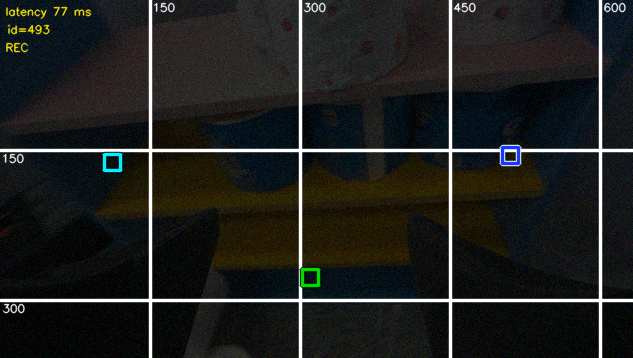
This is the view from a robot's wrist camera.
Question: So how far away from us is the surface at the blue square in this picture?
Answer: 0.341 m.

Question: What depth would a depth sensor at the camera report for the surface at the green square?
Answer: 0.569 m.

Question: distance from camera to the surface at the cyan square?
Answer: 0.407 m.

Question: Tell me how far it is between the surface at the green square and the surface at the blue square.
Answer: 0.375 m.

